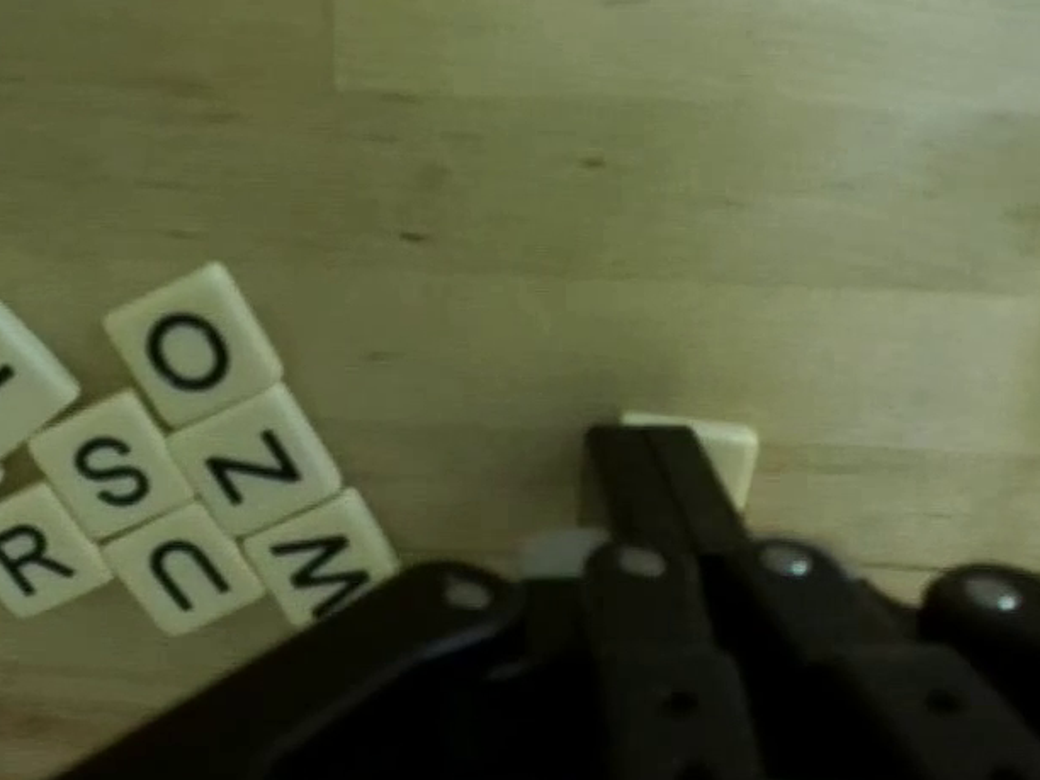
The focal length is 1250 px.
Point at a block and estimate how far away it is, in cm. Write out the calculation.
Position in the image: (191, 342)
Edges: (164, 288), (223, 406)
Size in the image = √((223 − 164)² + (406 − 288)²) = 132 px
Physical size ≈ 1.8 cm
Distance = focal length × physical size / size in the image = 1250 × 1.8 / 132 = 17.0 cm
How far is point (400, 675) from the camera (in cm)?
10.7
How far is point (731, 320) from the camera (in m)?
0.16
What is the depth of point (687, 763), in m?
0.09
